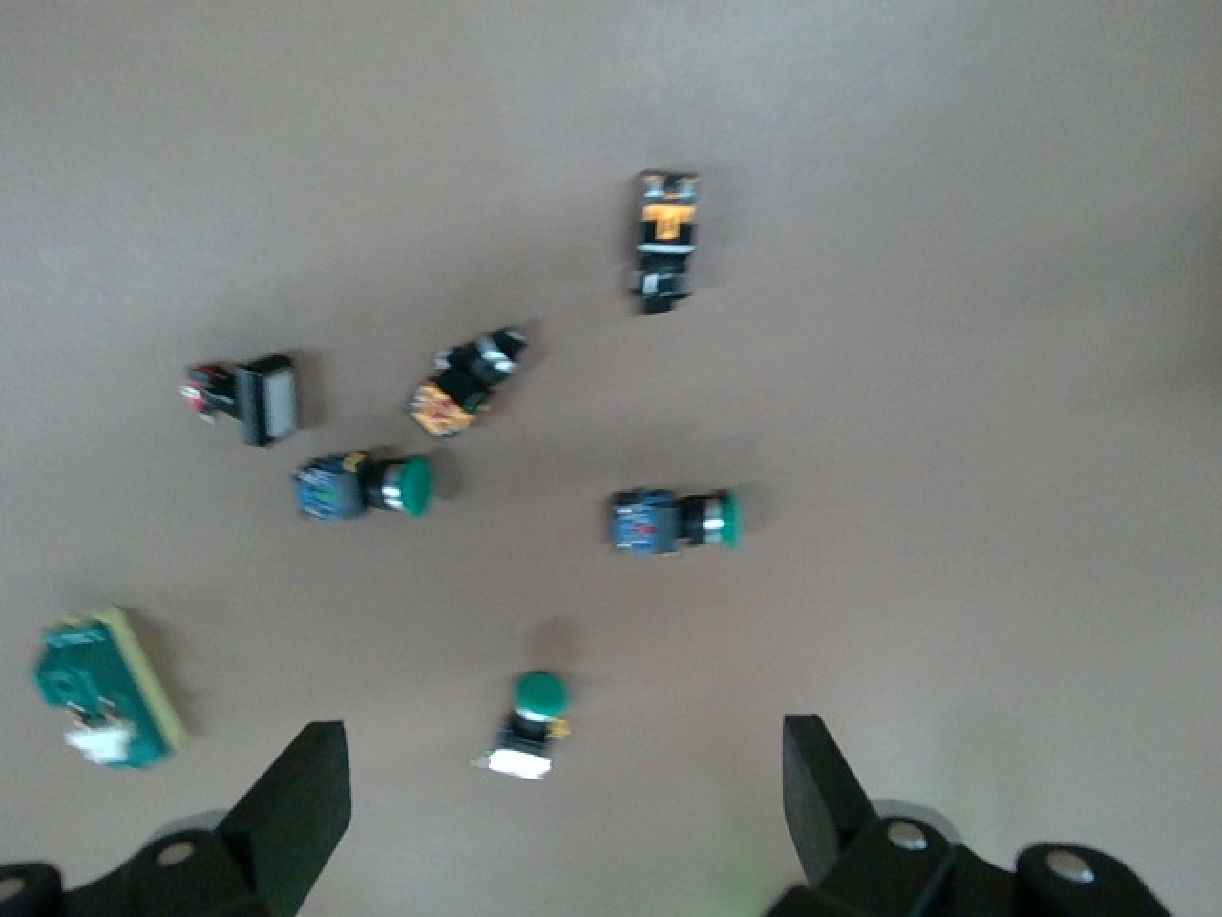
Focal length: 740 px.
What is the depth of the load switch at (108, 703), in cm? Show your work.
Actual span: about 12.3 cm
Opposite edges: (65, 619), (141, 767)
Apparent span = sqrt((141 - 65)^2 + (767 - 619)^2) = 166 px
Depth = focal length * actual span / apparent span = 740 * 12.3 / 166 = 54.8 cm
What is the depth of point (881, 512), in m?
0.489
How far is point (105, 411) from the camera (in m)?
0.470
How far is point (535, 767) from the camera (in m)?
0.538
